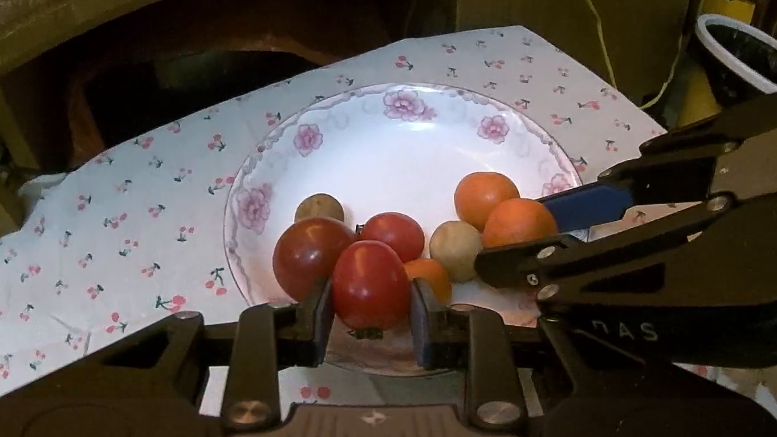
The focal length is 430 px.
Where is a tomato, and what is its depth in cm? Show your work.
Location: (370, 284)
Opposite edges: (371, 241), (371, 334)
Size in the image = 334 − 241 = 93 px
True size ≈ 3.3 cm
Depth = focal length × true size ÷ size in the image = 430 × 3.3 ÷ 93 = 15.3 cm
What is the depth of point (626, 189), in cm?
15.1
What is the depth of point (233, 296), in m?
0.21
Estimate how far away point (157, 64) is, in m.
0.35
